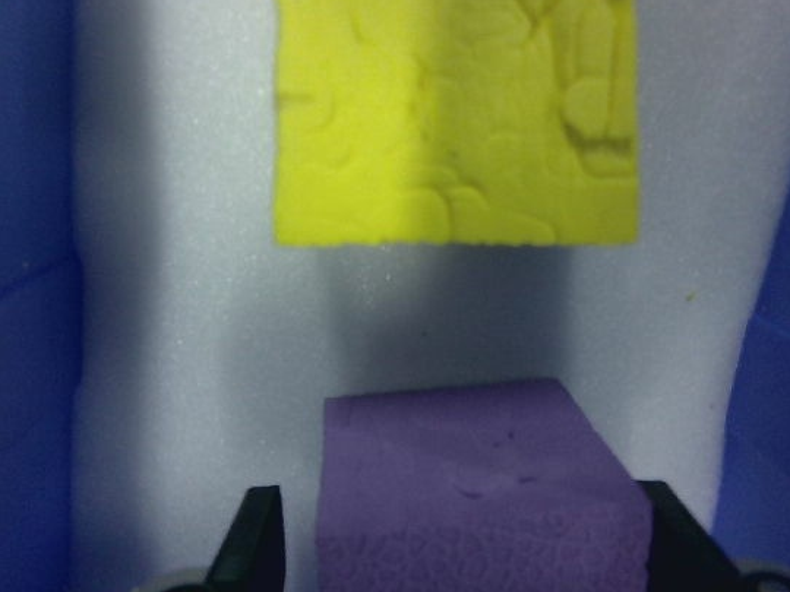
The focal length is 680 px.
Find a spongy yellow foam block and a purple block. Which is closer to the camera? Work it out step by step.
Spongy yellow foam block: pixel (457, 60), depth ~ 9.9 cm
Purple block: pixel (473, 500), depth ~ 12.5 cm
Comparison: 9.9 < 12.5
Closer to the camera: spongy yellow foam block
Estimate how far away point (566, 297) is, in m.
0.17
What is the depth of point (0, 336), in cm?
13.1
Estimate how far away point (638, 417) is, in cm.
17.8
